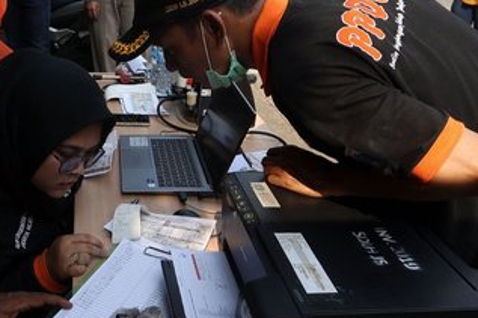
The real-world length of the laptop at pixel [189, 149] comes to approximately 0.4 m.
The 3D distance between the laptop at pixel [189, 149] and the motorcycle at pixel [70, 11] comes to 2.5 m.
